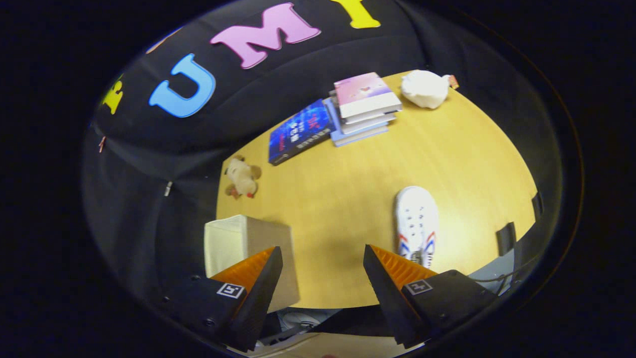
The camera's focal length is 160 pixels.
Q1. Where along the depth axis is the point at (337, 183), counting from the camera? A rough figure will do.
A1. The depth is 0.43 metres.

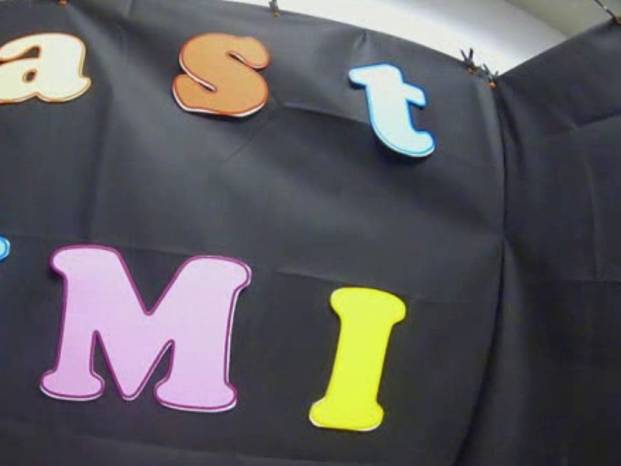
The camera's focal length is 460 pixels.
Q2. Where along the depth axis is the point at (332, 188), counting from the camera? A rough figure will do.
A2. The depth is 0.95 metres.

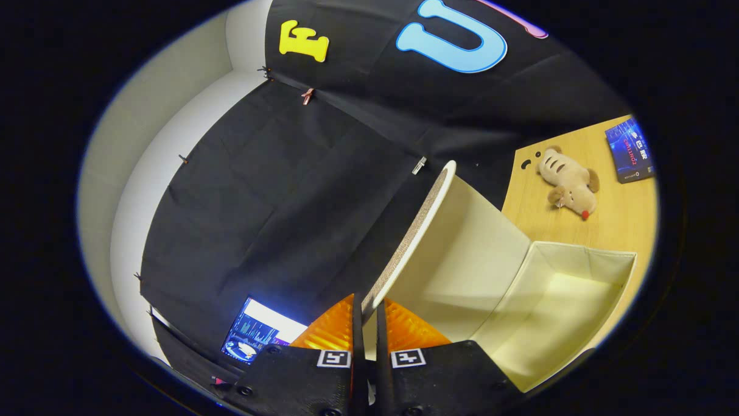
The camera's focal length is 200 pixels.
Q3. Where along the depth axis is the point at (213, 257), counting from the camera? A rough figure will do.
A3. The depth is 0.71 metres.

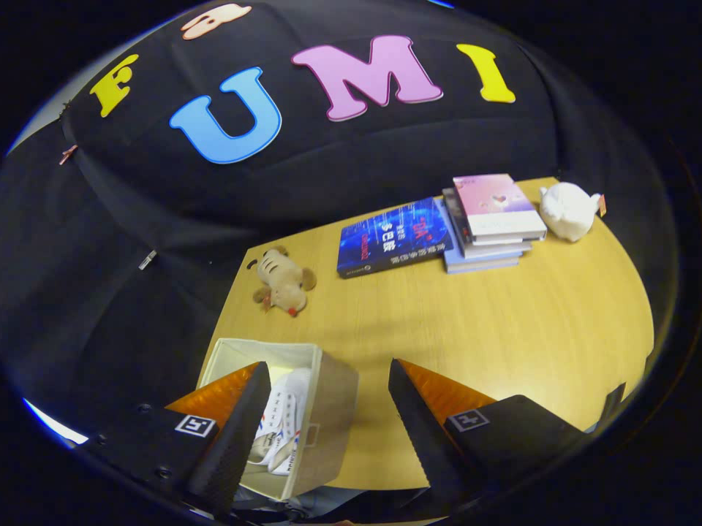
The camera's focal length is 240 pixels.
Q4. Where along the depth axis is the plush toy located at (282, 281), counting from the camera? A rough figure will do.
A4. The depth is 0.57 metres.

